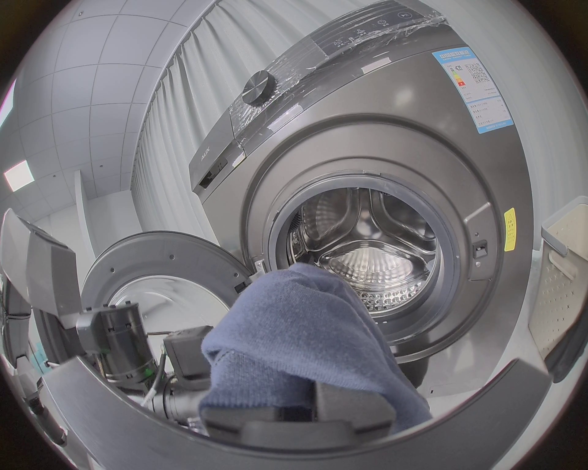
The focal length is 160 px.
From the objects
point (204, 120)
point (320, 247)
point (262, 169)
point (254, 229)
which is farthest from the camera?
point (204, 120)

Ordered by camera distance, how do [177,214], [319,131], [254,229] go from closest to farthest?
[319,131] → [254,229] → [177,214]

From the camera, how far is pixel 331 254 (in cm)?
57.9

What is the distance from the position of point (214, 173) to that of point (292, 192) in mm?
190

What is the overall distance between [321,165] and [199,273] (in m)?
0.285

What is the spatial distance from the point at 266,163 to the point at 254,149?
1.28 inches

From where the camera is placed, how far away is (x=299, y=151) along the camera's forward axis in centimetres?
21.6

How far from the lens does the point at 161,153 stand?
4.626ft

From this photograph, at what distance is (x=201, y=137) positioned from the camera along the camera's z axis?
3.283 ft

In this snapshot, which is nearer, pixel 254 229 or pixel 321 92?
pixel 321 92

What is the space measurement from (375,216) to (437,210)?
308mm

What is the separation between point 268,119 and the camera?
20.8 cm

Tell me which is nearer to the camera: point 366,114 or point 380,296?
point 366,114

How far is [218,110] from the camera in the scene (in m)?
0.858

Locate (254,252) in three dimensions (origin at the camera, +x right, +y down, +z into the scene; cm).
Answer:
(-8.7, 4.1, 34.3)

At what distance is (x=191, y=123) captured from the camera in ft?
3.338

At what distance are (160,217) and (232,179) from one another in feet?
7.796

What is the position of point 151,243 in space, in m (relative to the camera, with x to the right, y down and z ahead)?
(-0.265, 0.016, 0.234)

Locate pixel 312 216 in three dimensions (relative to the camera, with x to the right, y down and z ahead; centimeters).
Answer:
(6.7, -6.5, 57.8)

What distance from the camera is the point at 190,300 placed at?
0.842ft

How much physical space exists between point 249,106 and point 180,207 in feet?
5.366

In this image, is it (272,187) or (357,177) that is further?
(272,187)

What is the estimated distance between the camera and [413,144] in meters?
0.142
